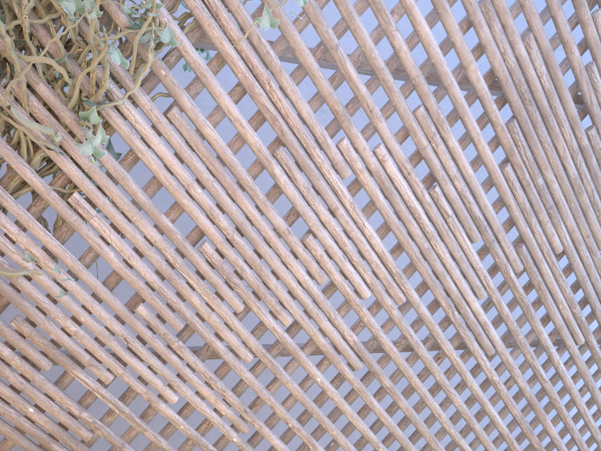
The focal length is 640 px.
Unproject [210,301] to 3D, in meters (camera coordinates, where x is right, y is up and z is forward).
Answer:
(-0.25, -0.19, 1.86)

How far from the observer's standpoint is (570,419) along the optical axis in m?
2.46

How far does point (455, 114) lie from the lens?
87.7 inches

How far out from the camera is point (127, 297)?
3.10m

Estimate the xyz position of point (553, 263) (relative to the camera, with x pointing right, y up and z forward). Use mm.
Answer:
(866, -121, 2357)

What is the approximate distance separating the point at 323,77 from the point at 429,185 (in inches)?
18.5

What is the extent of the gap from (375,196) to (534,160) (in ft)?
1.89

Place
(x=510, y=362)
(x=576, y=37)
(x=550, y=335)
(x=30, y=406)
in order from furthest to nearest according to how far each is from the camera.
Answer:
(x=576, y=37) > (x=550, y=335) > (x=510, y=362) > (x=30, y=406)

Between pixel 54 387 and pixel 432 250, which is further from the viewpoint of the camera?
pixel 432 250

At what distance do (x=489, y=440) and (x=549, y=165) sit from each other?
911mm

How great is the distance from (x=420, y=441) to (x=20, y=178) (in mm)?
2650

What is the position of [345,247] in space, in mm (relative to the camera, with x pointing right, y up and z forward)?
(132, -60, 2024)

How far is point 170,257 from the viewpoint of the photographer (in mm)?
1812

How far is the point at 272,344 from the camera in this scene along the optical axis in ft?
6.63

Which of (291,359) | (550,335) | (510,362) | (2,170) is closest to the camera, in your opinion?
(291,359)

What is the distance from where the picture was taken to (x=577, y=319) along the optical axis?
2.44 meters

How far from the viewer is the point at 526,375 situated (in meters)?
3.80

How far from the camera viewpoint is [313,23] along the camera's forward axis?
1976 millimetres

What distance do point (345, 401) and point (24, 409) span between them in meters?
0.95

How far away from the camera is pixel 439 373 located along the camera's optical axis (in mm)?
2182

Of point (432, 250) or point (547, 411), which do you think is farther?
point (547, 411)

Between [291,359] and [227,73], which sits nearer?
[291,359]

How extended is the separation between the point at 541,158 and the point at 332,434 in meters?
1.08
